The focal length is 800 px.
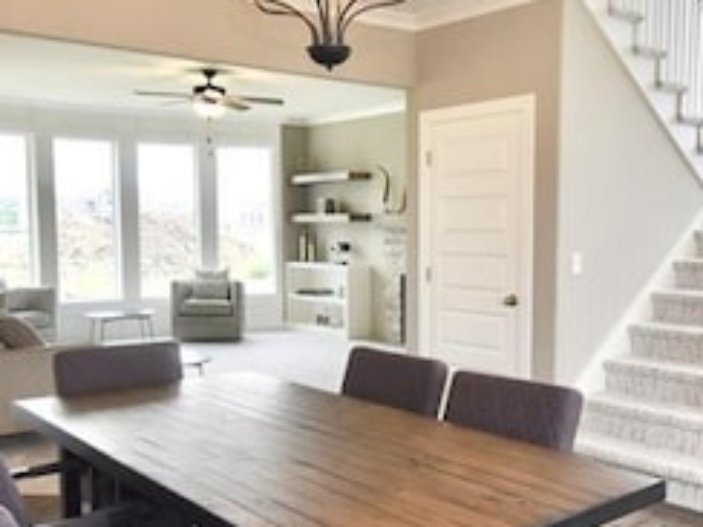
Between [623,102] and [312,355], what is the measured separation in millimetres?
4680

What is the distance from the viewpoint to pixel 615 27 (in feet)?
15.0

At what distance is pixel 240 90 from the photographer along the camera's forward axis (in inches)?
324

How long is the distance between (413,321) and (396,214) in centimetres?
428

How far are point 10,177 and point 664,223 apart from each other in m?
7.20

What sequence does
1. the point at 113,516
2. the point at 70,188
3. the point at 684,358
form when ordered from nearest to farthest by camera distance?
the point at 113,516 → the point at 684,358 → the point at 70,188

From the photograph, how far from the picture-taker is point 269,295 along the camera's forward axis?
35.1 ft

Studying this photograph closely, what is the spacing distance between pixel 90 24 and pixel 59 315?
244 inches

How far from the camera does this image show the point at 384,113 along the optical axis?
962 centimetres

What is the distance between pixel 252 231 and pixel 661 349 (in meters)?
6.95

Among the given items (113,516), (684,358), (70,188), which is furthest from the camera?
(70,188)

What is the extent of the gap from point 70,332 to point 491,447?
8.15 meters

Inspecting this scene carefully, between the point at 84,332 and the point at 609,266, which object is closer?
the point at 609,266

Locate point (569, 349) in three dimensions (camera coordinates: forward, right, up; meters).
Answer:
(4.44, 1.25, -0.49)

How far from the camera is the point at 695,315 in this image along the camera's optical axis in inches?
181

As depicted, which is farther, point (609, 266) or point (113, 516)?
point (609, 266)

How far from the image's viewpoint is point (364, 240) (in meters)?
9.94

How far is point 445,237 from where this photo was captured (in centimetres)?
501

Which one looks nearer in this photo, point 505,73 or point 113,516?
point 113,516

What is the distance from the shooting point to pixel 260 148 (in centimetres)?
1069

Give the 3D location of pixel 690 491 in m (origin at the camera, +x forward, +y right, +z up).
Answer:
(3.75, 1.66, -1.11)

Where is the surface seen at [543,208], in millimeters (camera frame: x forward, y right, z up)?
(4400, 1083, 299)

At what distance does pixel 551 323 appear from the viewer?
14.4 feet
